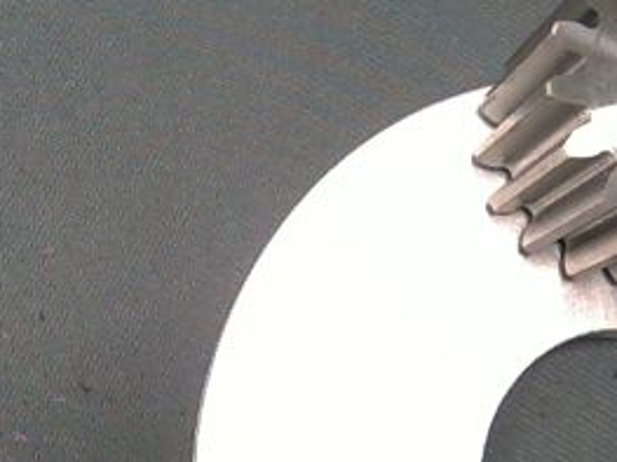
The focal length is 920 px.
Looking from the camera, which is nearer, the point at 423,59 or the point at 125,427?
the point at 125,427

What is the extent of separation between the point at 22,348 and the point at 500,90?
8.4 cm

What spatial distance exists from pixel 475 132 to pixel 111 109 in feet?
0.195

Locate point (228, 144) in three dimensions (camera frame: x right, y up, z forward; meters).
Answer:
(-0.013, 0.014, 0.153)

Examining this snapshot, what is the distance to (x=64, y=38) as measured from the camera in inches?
6.00

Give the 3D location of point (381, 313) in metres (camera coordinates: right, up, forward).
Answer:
(0.011, -0.013, 0.144)

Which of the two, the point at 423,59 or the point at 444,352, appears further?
the point at 423,59

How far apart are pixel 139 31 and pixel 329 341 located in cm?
6.0

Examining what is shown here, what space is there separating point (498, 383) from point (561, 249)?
2.5 cm

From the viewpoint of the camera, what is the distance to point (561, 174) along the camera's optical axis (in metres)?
0.135

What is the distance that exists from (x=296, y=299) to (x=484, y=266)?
0.032 m

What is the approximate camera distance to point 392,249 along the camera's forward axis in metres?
0.147

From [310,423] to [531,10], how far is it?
0.088 metres

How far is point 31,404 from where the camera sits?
13.5 cm

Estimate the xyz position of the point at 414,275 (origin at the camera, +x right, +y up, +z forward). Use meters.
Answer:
(0.017, -0.007, 0.147)

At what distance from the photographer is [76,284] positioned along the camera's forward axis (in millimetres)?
142

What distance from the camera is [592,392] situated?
15.4cm

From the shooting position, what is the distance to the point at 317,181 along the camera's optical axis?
0.507ft

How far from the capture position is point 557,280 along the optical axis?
0.151 metres

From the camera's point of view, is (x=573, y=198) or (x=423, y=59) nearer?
(x=573, y=198)

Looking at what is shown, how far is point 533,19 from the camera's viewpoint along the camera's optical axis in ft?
0.568
